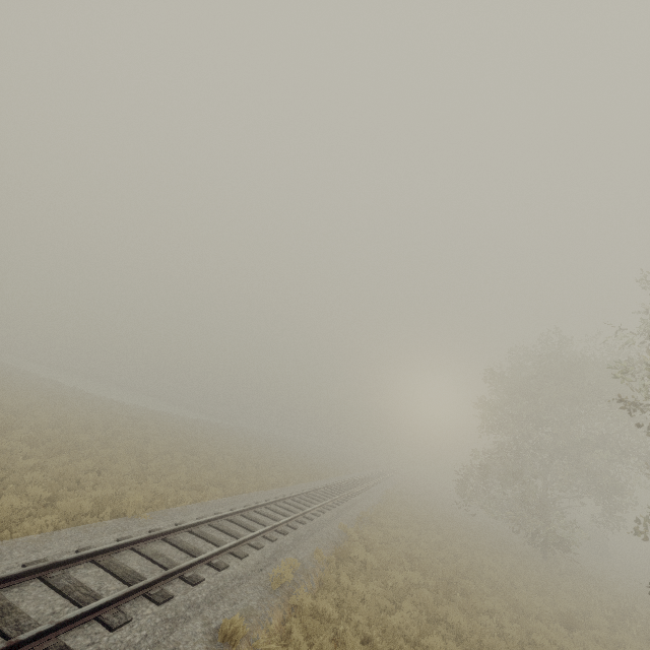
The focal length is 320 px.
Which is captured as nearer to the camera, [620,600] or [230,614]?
[230,614]

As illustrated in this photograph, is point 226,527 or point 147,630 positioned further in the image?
point 226,527

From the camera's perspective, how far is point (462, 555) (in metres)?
18.6

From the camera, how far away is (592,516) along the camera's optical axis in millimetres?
25562

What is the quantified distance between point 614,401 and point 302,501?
2786cm

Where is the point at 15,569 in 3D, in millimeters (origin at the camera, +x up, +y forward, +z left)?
(-4612, 6137, 5839)

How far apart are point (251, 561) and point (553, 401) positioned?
26386 millimetres

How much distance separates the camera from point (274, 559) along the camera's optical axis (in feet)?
33.6

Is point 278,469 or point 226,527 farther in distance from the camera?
point 278,469

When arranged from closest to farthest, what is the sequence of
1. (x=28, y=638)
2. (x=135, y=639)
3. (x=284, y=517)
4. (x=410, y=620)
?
(x=28, y=638) → (x=135, y=639) → (x=410, y=620) → (x=284, y=517)

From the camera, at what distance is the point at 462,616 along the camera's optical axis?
10.6 meters

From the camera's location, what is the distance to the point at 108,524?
30.3ft

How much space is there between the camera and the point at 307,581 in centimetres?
986

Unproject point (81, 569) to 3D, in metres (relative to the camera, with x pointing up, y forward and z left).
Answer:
(-5.05, 6.72, 5.03)

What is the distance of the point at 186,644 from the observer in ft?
19.1

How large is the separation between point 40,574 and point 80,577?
71cm

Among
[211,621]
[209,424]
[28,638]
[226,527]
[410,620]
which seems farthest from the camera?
[209,424]

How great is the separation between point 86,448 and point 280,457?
67.1 feet

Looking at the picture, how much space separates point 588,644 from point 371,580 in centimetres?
830

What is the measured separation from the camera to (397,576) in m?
12.2

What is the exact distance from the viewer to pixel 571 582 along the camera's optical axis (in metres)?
19.5
